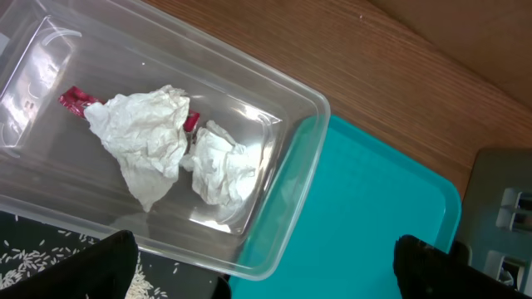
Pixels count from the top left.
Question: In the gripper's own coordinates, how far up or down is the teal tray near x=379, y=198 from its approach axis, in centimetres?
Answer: Down 16.9 cm.

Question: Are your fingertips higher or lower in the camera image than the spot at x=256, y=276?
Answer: Higher.

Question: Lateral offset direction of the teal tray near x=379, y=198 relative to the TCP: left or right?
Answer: Right.

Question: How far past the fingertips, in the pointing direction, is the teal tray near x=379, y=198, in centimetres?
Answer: Around 25.7 cm.

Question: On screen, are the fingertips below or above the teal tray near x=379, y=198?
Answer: Below.

